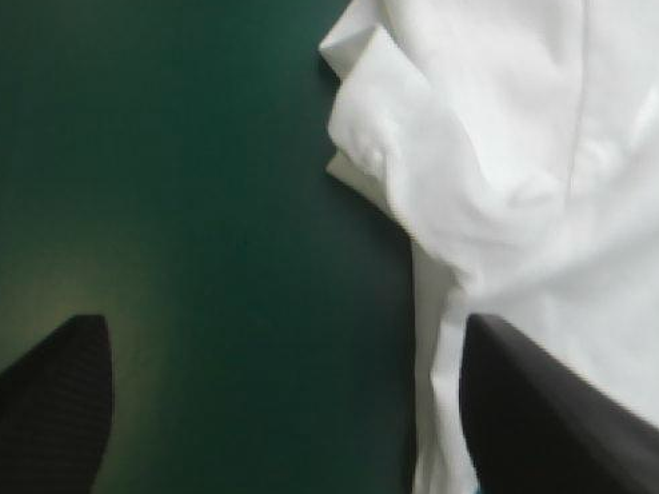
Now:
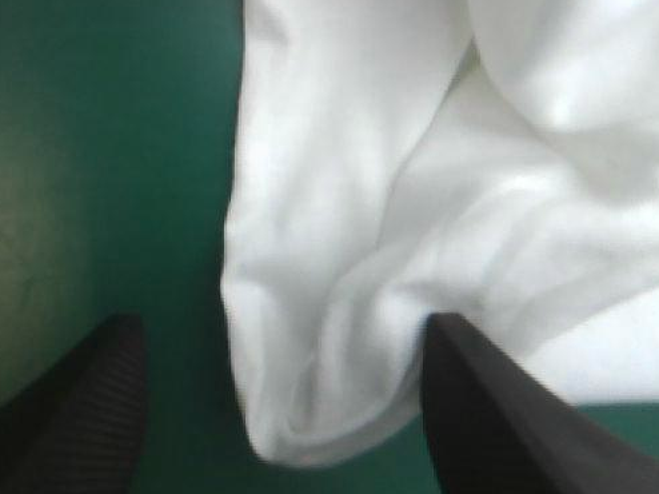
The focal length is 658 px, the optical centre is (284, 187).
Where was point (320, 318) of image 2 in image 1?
hidden
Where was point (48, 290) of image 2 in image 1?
[306, 371]
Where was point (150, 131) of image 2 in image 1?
[374, 282]
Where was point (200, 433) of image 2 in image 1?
[390, 477]
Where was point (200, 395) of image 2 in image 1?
[391, 452]
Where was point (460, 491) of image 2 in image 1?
on the gripper
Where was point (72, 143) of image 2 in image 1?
[330, 285]
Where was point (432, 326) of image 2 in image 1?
on the gripper
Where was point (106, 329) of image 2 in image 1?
on the gripper
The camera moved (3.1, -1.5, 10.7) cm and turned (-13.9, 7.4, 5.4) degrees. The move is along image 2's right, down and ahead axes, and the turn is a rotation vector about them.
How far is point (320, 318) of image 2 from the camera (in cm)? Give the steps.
Same point in image 1: hidden, so can't triangulate
Depth ≈ 14.0 cm
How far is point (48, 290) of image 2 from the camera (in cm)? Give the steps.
Same point in image 1: (306, 371)
Lens distortion: small
With the camera's turn undone = (306, 371) rotated by (13.9, -7.4, -5.4) degrees = (231, 208)
Shift in x = 231 - 48 = 183 px
Pixels from centre = 231 - 284 = -53 px
Depth = (focal length × move right - pixels from centre × move ahead) / shift = (658 × 3.1 - (-53) × 10.7) / 183 = (2039.8 - (-567.1)) / 183 = 2606.9 / 183 = 14.2 cm
